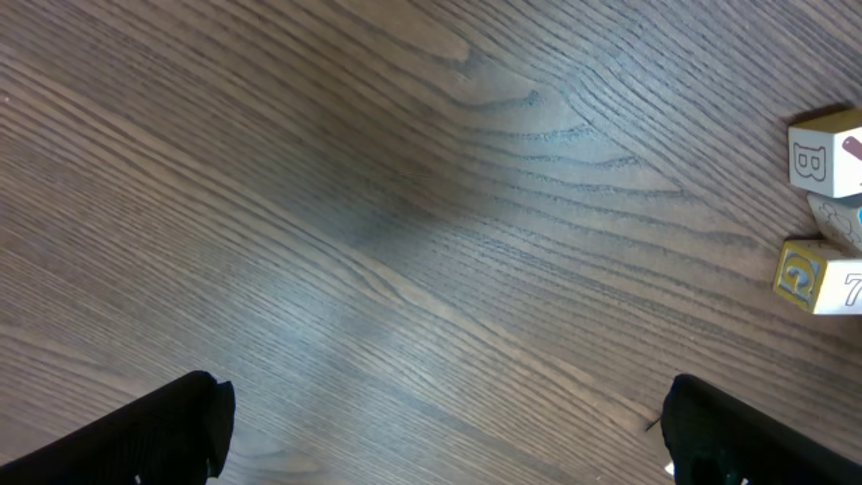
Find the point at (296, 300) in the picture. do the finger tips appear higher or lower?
lower
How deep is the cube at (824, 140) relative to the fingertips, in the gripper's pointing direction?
12.4 cm
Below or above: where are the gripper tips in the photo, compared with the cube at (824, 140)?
below
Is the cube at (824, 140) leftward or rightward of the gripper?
right
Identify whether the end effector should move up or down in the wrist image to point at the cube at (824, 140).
up
